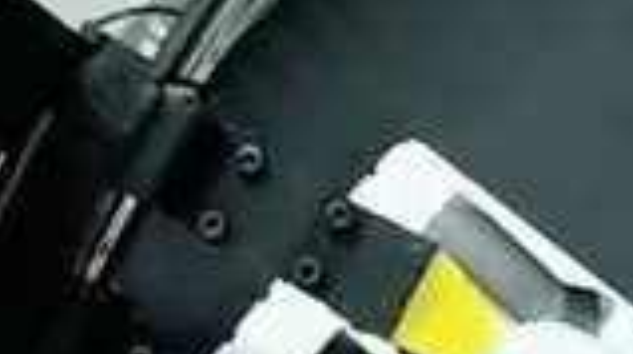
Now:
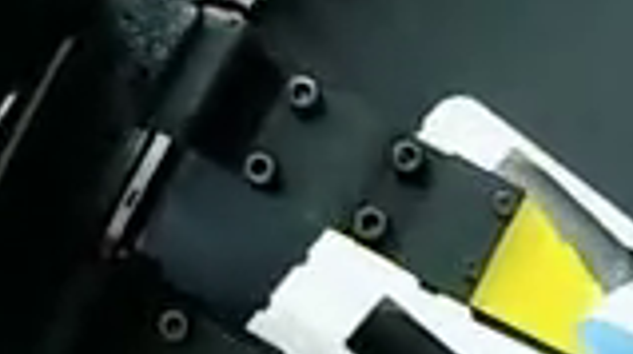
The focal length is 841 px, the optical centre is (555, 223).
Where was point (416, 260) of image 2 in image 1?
[346, 305]
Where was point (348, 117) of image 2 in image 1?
[290, 180]
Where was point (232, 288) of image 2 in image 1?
[194, 326]
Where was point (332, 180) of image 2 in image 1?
[276, 235]
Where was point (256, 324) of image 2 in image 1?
out of view
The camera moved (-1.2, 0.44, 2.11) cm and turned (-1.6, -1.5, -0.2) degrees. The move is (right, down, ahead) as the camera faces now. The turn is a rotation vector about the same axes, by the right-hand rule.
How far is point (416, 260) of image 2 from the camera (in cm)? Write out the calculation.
Same point in image 1: (346, 305)
Lens distortion: small
With the camera's turn undone = (346, 305) rotated by (1.6, 1.5, 0.2) degrees = (369, 280)
Disparity in x = 369 - 416 = -47 px
Pixels from centre = 369 - 555 = -186 px
Depth = (focal length * move right - pixels from centre * move ahead) / disparity = (841 * (-1.2) - (-186) * 2.11) / (-47) = (-1009.2 - (-392.46)) / (-47) = -616.74 / (-47) = 13.1 cm
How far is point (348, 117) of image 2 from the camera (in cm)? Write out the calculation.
Same point in image 1: (290, 180)
Lens distortion: too large to triangulate
Depth by eye: about 13.1 cm
